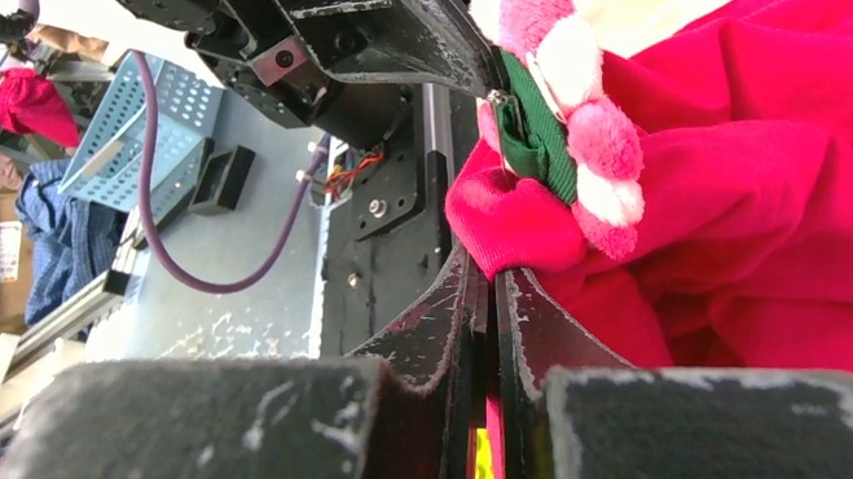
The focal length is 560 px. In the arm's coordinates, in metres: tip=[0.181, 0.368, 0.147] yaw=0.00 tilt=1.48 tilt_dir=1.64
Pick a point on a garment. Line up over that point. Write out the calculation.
Garment: pixel (839, 109)
Going straight down, the gripper lands at: (665, 352)
Offset right in the image ≈ 0.090 m
Offset up in the image ≈ 0.077 m
Image right, in the arm's axes = (cos(yaw), sin(yaw)) = (cos(0.00), sin(0.00)) = (1.000, 0.000)
Image up, in the arm's axes = (-sin(yaw), cos(yaw)) = (0.000, 1.000)
Move = offset right × image right + offset up × image up = 0.090 × (1.000, 0.000) + 0.077 × (0.000, 1.000) = (0.090, 0.077) m
Target = tip + move = (0.181, 0.368) + (0.090, 0.077) = (0.271, 0.445) m
Distance to move = √(0.090² + 0.077²) = 0.118 m
Already lined up (within 0.02 m)? 0.118 ≥ 0.02, so no
